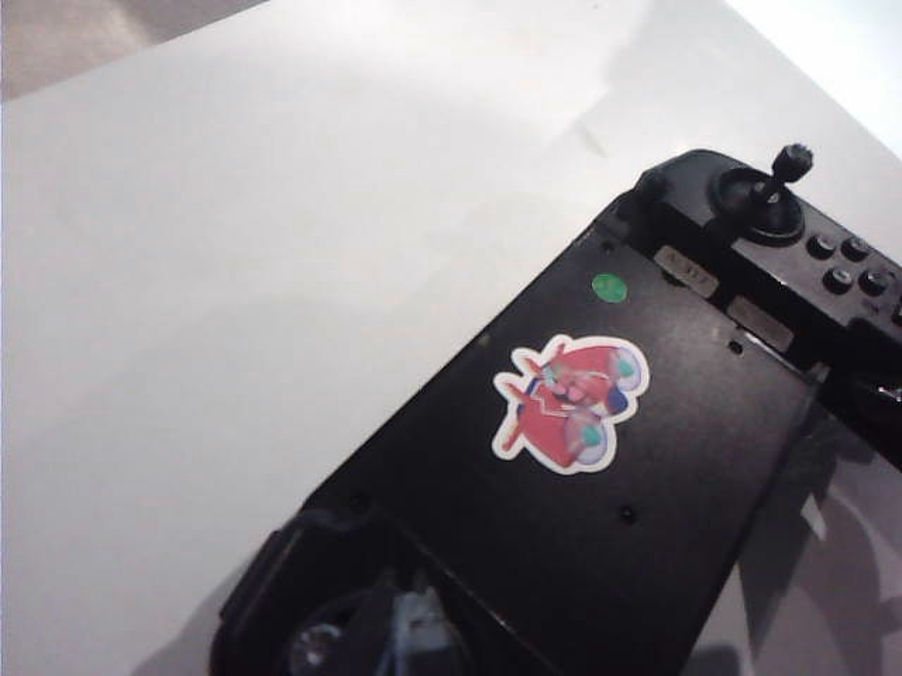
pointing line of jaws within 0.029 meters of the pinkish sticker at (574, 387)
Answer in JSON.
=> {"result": false}
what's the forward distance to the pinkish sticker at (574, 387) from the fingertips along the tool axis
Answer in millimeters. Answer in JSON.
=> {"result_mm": 77}
